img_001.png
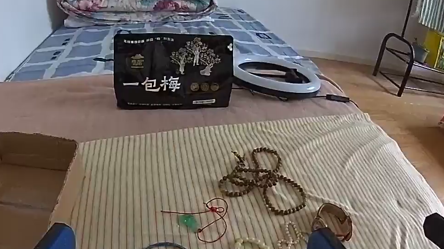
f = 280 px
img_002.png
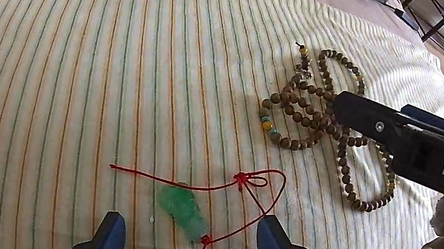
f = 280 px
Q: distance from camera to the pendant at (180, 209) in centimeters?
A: 13.5 cm, roughly.
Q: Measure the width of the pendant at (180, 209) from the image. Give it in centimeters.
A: Around 1.5 cm, I'd say.
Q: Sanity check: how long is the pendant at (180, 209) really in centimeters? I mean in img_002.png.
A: 3.1 cm or so.
